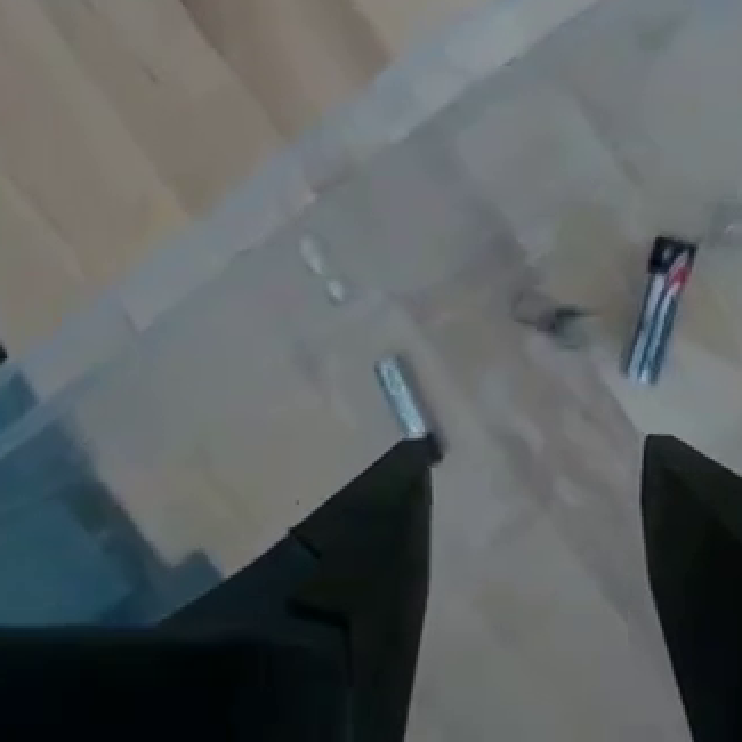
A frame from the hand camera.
> Give the lateral move that would center the gripper on the battery at pixel (670, 259). I need it in centimeters. Leave out the unit. Use signs: + is right.
6.0
> depth from camera for the battery at pixel (670, 259)
I need it in centimeters. Leave out the unit.
24.1
